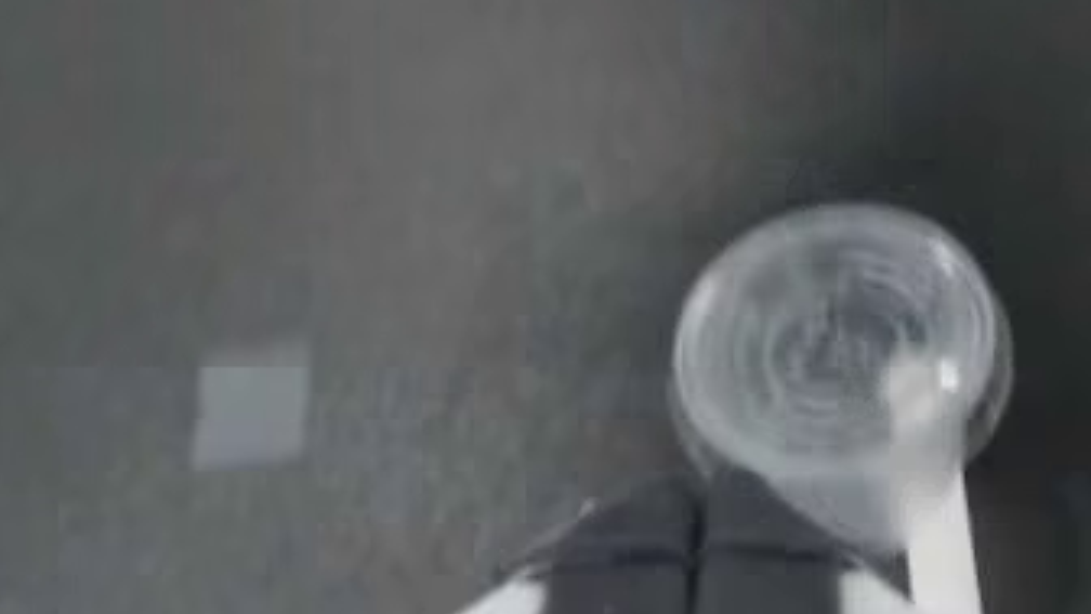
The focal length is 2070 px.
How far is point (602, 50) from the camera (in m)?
0.367
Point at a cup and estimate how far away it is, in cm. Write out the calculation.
Position in the image: (839, 358)
Endpoints: (697, 283), (990, 437)
Size in the image = √((990 - 697)² + (437 - 283)²) = 331 px
Physical size ≈ 4.6 cm
Depth = focal length × physical size / size in the image = 2070 × 4.6 / 331 = 28.8 cm
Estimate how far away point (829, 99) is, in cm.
35.1
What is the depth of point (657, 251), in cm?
33.9
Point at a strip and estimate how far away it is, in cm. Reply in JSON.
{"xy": [940, 557], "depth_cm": 29.6}
